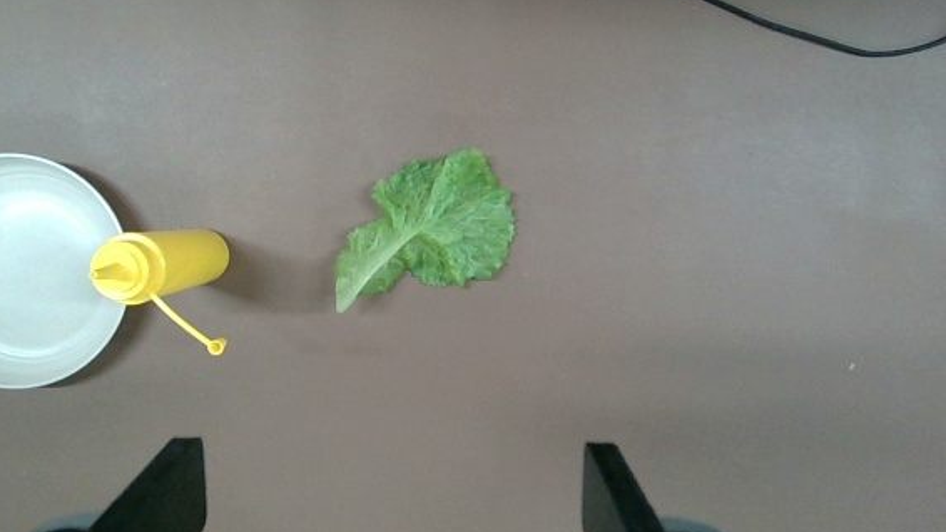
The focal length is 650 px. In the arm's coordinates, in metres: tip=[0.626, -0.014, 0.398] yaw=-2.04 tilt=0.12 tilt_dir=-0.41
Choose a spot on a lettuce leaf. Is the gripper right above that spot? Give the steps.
Lettuce leaf: pixel (443, 228)
Going straight down, the gripper lands at: (429, 292)
Error right in the picture ~ 0.013 m
Error up in the picture ~ 0.056 m
Picture right, in the arm's axes = (cos(yaw), sin(yaw)) = (cos(-2.04), sin(-2.04)) = (-0.452, -0.892)
Picture up, in the arm's axes = (-sin(yaw), cos(yaw)) = (0.892, -0.452)
Move = error right * picture right + error up * picture up = 0.013 * (-0.452, -0.892) + 0.056 * (0.892, -0.452) = (0.044, -0.037) m
Goal = tip + move = (0.626, -0.014) + (0.044, -0.037) = (0.670, -0.051) m
Distance to move = sqrt(0.044**2 + (-0.037)**2) = 0.057 m
Lined up (within 0.02 m)? 0.057 >= 0.02, so no
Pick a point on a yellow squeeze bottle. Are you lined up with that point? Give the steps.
Yellow squeeze bottle: pixel (139, 268)
Going straight down, the gripper lands at: (429, 292)
Error right in the picture ~ -0.182 m
Error up in the picture ~ 0.033 m
Picture right, in the arm's axes = (cos(yaw), sin(yaw)) = (cos(-2.04), sin(-2.04)) = (-0.452, -0.892)
Picture up, in the arm's axes = (-sin(yaw), cos(yaw)) = (0.892, -0.452)
Move = error right * picture right + error up * picture up = -0.182 * (-0.452, -0.892) + 0.033 * (0.892, -0.452) = (0.112, 0.147) m
Goal = tip + move = (0.626, -0.014) + (0.112, 0.147) = (0.738, 0.133) m
Distance to move = sqrt(0.112**2 + 0.147**2) = 0.185 m
Lined up (within 0.02 m)? 0.185 >= 0.02, so no
